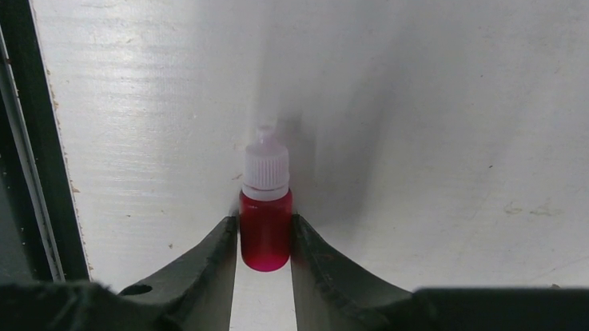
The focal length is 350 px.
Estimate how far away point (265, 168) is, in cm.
12.0
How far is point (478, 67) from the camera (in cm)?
11.7
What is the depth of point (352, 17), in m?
0.11
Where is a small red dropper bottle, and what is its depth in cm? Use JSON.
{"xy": [266, 198], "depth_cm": 12.5}
